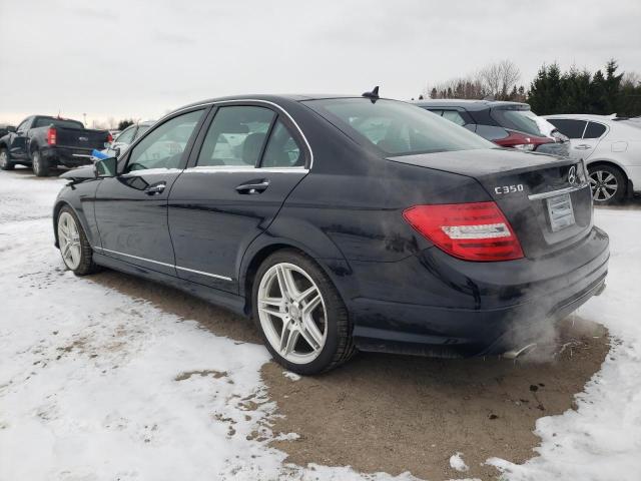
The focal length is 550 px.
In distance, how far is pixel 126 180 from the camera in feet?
13.9

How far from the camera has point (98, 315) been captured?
3.99m

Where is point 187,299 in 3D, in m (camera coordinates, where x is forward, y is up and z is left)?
(4.37, -0.47, 1.06)

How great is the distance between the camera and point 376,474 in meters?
2.19

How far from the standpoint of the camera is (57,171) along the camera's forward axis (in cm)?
1727

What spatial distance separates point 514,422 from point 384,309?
0.81 m

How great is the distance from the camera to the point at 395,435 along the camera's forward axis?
2469mm

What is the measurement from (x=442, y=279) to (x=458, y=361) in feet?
3.44

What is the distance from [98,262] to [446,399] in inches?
129

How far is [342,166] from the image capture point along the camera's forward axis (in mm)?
2717

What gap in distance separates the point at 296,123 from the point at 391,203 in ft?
2.85

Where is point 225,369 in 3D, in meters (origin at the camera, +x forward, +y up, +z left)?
(3.10, -0.73, 0.54)

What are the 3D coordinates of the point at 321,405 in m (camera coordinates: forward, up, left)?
(2.72, -0.82, 0.00)

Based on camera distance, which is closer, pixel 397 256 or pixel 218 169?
pixel 397 256

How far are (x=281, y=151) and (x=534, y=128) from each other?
16.2 ft

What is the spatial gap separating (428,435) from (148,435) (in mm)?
1255

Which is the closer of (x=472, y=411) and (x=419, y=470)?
(x=419, y=470)

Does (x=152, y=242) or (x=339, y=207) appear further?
(x=152, y=242)

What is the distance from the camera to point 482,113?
6.88 metres

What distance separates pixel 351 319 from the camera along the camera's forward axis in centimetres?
271

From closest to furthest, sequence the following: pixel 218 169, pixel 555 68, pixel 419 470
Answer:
pixel 419 470, pixel 218 169, pixel 555 68

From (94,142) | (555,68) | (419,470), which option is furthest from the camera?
(555,68)

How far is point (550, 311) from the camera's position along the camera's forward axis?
2.48 m
